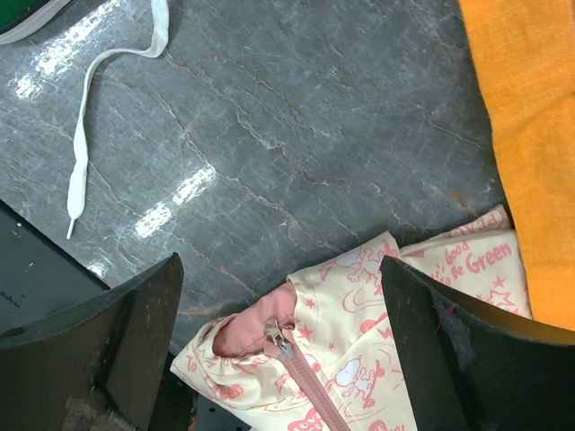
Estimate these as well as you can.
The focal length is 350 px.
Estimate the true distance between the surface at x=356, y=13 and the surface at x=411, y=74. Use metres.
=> 0.058
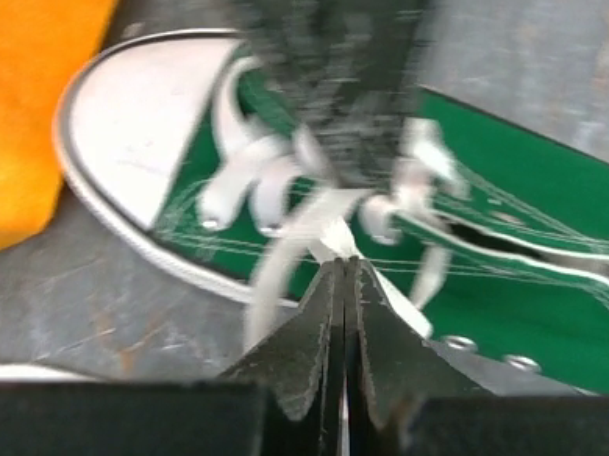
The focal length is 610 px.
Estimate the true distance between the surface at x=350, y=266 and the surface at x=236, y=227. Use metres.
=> 0.057
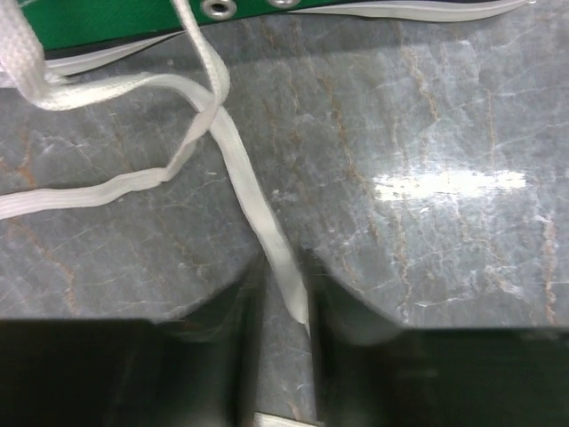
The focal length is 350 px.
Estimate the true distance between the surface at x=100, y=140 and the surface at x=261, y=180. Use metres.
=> 0.071
